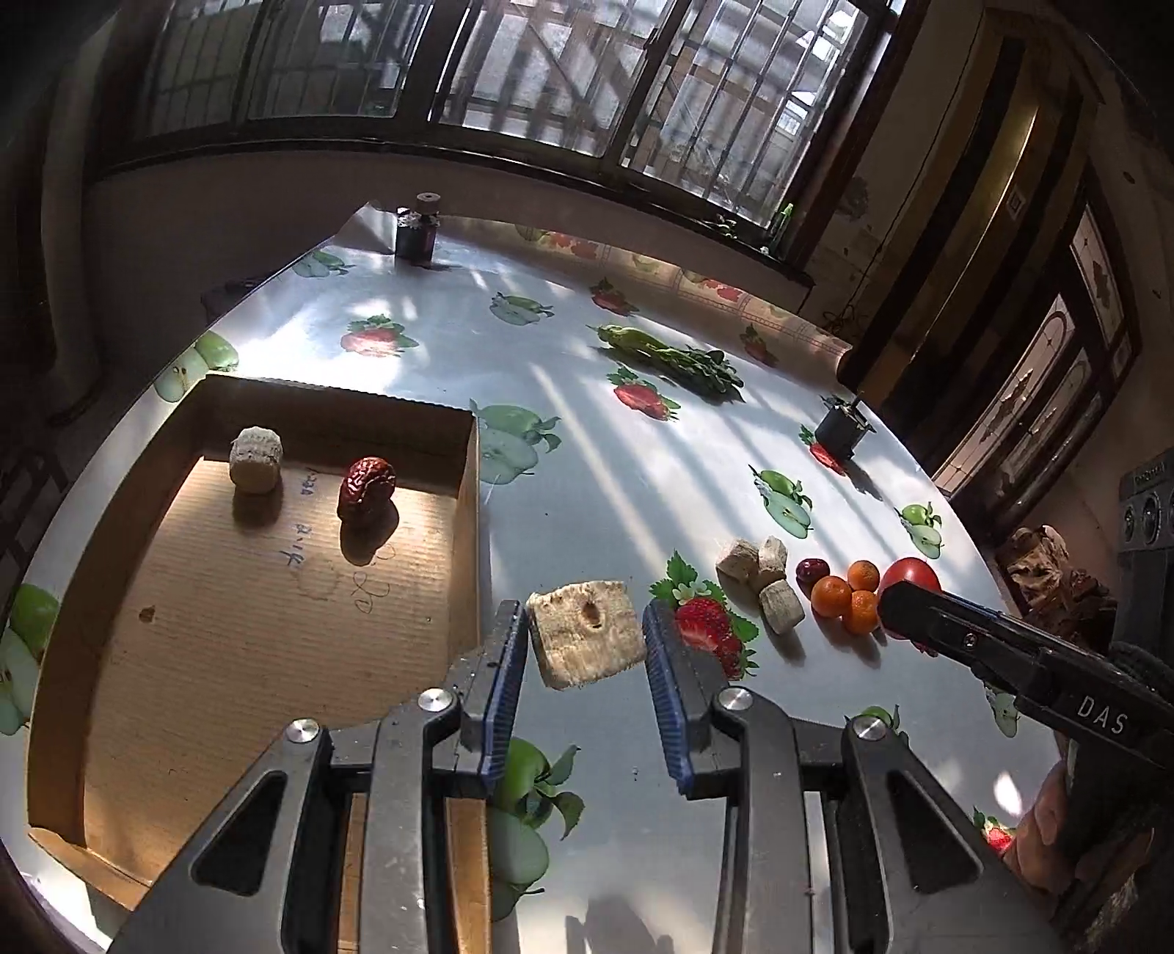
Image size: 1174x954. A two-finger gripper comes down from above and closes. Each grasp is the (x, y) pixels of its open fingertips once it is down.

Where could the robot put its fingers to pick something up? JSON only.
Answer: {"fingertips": [[329, 493], [407, 512]]}

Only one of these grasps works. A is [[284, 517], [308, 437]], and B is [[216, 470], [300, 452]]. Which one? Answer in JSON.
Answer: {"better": "B", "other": "slips"}

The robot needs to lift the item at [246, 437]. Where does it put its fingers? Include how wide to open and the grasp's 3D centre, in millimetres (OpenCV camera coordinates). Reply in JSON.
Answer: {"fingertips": [[219, 475], [299, 471]], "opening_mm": 56, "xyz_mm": [-197, -13, 220]}

